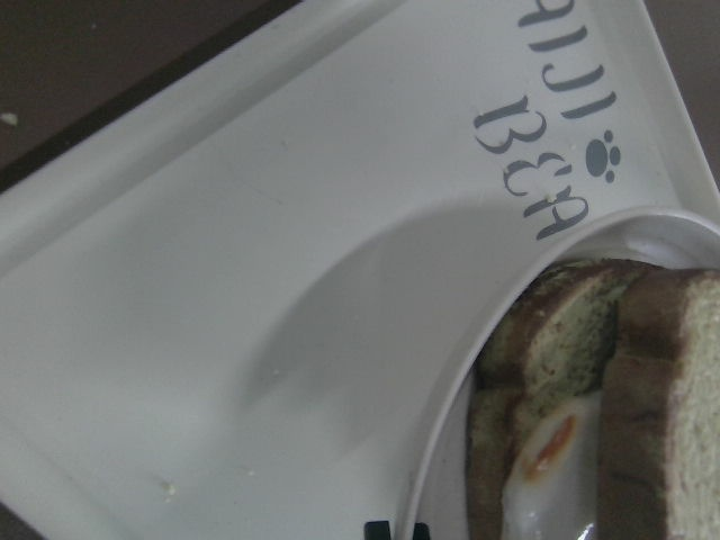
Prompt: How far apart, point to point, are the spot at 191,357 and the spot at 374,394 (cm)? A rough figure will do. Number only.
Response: 6

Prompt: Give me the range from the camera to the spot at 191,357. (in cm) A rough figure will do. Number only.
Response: 16

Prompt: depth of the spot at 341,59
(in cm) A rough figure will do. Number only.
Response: 17

